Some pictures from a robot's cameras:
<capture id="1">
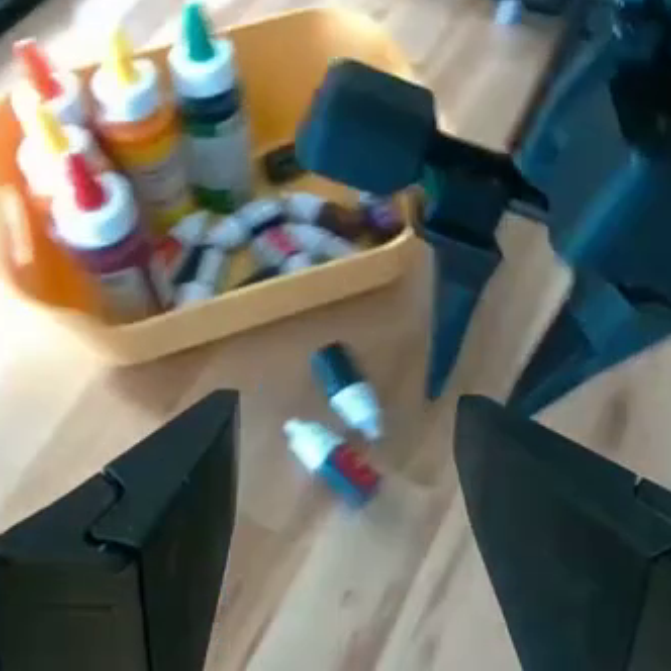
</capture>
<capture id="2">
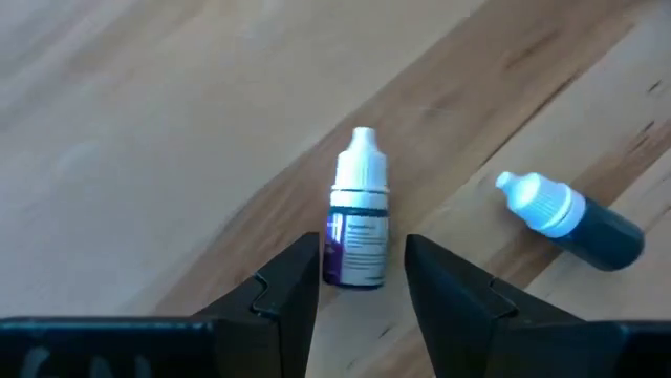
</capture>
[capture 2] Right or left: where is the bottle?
Right.
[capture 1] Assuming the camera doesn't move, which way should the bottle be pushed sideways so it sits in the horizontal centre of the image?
Right.
